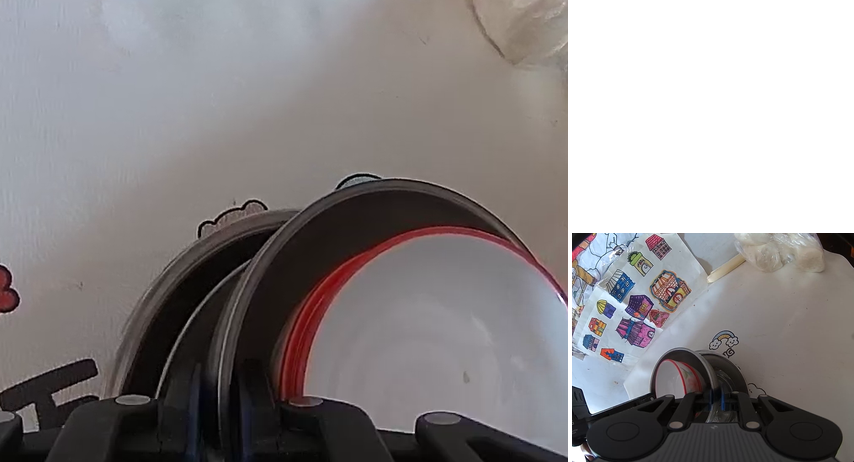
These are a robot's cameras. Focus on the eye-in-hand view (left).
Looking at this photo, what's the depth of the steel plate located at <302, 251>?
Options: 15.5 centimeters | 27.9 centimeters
15.5 centimeters
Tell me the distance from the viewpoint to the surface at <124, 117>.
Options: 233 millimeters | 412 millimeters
233 millimeters
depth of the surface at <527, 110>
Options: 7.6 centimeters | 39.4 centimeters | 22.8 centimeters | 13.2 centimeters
39.4 centimeters
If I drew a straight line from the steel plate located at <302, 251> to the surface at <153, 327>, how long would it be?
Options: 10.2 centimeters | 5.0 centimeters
5.0 centimeters
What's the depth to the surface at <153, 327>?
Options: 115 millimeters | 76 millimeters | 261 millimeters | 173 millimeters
173 millimeters
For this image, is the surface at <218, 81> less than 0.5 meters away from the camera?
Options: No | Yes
Yes
